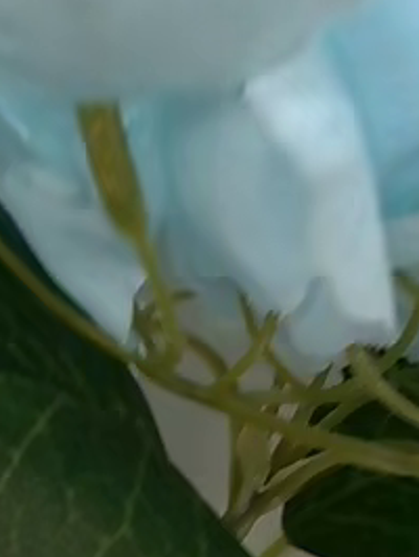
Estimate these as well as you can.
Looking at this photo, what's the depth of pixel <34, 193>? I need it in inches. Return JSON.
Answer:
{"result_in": 2.8}
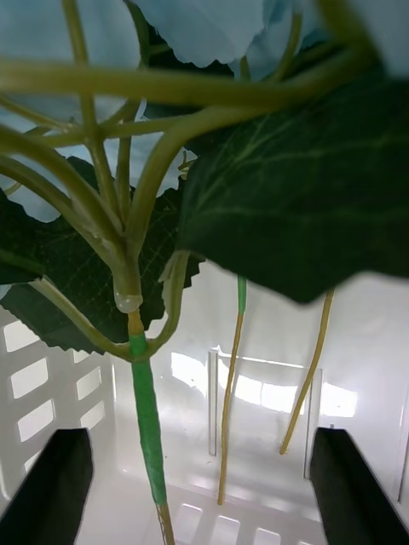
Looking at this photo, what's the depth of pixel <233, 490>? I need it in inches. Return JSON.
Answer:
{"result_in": 8.6}
